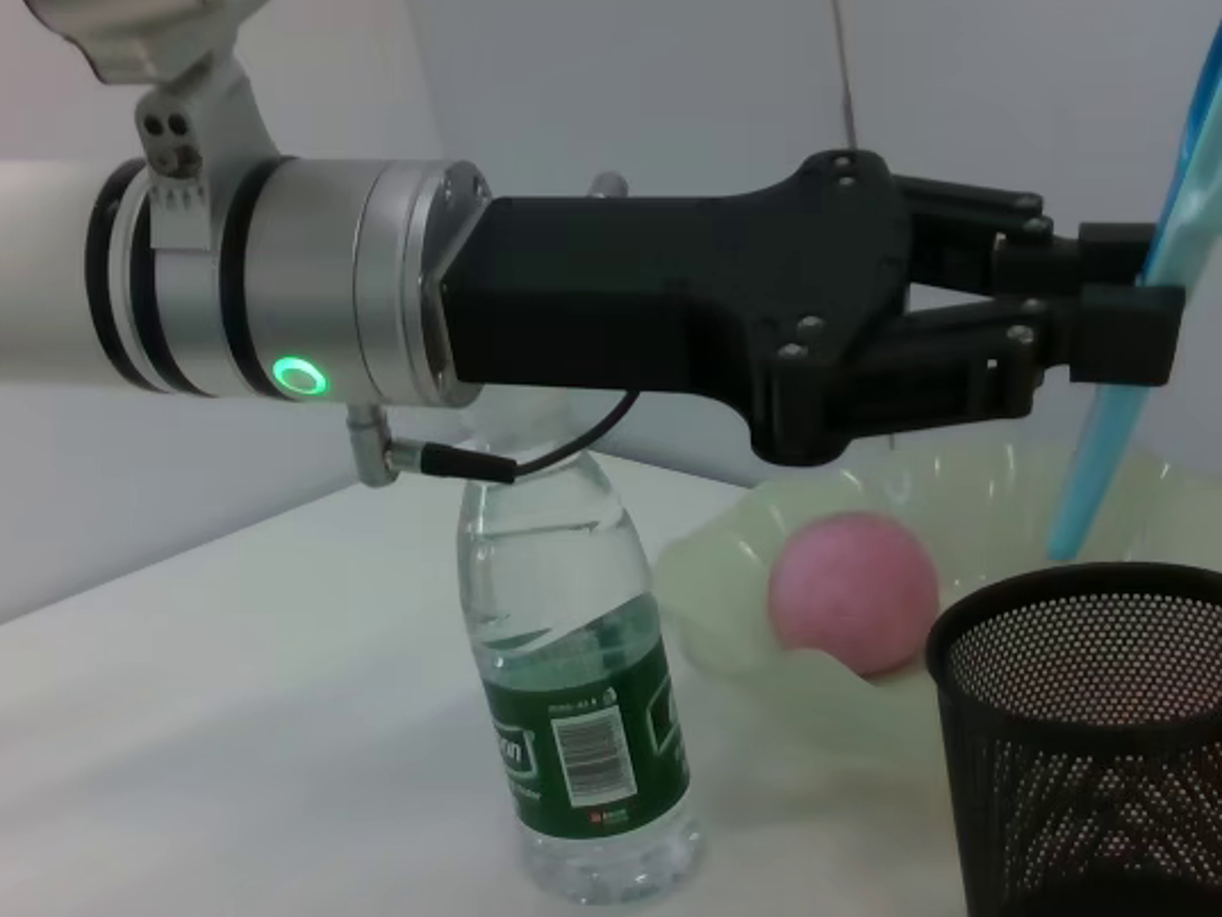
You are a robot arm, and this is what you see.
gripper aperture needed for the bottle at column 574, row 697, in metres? around 0.056 m
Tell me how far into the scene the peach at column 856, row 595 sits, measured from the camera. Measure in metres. around 0.515 m
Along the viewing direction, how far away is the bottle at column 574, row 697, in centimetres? around 41.5 cm
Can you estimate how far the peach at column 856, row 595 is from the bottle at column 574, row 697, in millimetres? around 151 mm
